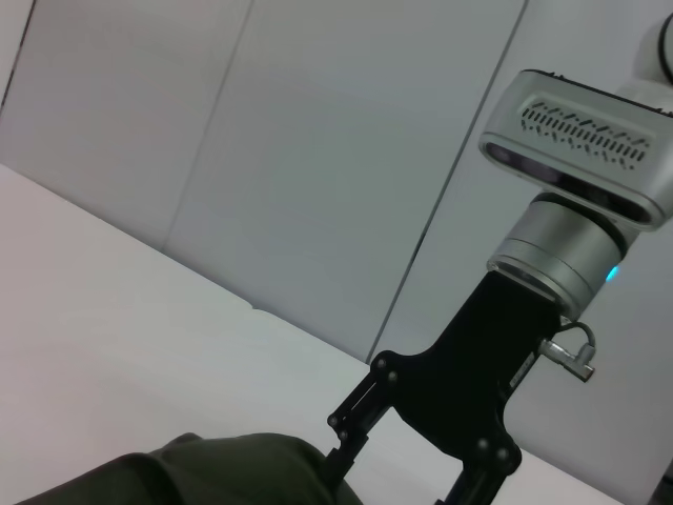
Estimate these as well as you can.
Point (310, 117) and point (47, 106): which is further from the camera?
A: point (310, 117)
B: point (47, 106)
B
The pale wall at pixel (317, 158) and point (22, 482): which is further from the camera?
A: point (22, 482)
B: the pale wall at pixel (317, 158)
B
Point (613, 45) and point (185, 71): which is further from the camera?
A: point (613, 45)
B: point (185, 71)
B
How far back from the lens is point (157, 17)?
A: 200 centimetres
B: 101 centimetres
B
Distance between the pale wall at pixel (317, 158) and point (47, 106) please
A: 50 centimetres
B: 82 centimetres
A
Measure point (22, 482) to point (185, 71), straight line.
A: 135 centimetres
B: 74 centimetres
B
